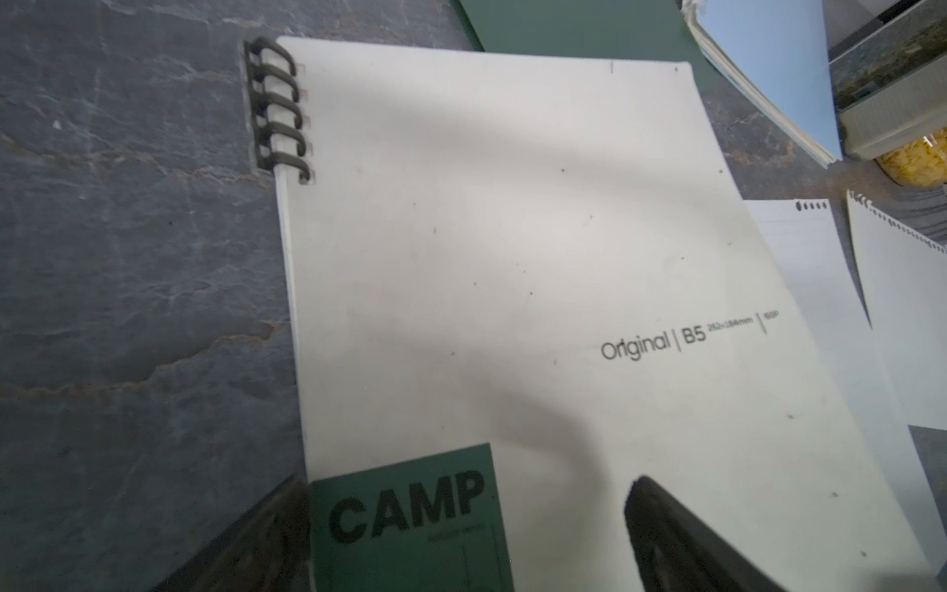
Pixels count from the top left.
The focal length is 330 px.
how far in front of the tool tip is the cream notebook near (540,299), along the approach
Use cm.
approx. 5.3 cm
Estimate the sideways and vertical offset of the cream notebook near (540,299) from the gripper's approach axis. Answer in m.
right 0.027 m, then up 0.029 m
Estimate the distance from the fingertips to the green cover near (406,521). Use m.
approx. 0.027 m
